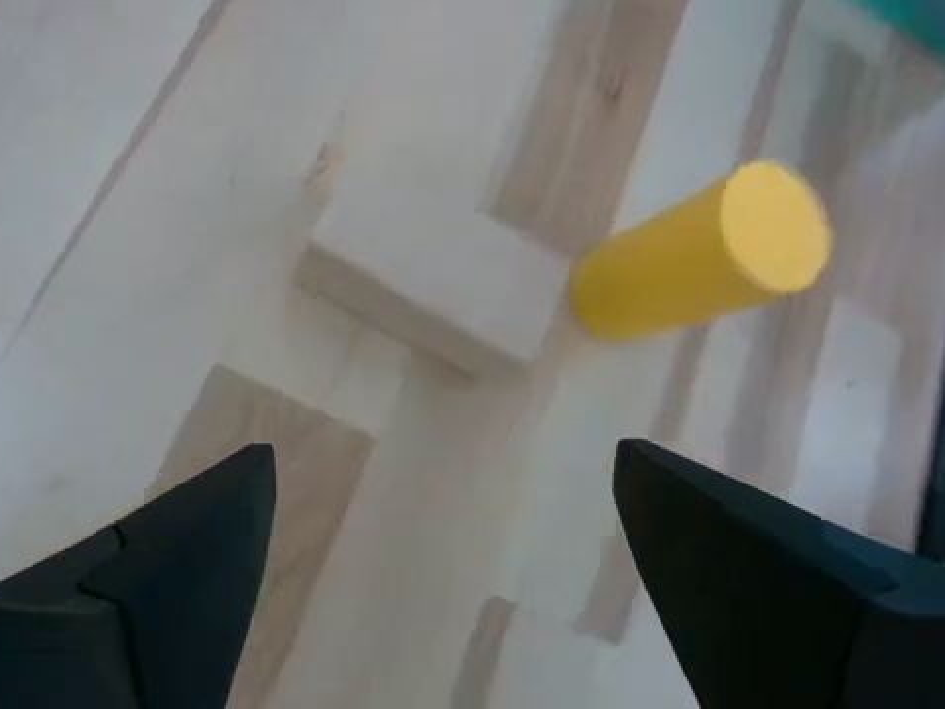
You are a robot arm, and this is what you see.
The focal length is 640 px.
[request] A gripper sweeps horizontally across the image from the right edge to the left edge. Which does it pass first, the plain wood block near x=428, y=296 or the yellow cylinder near x=695, y=251?
[reply] The yellow cylinder
[request] In the horizontal range covered by the plain wood block near x=428, y=296 and the yellow cylinder near x=695, y=251, is the plain wood block near x=428, y=296 at the right or left end?
[reply] Left
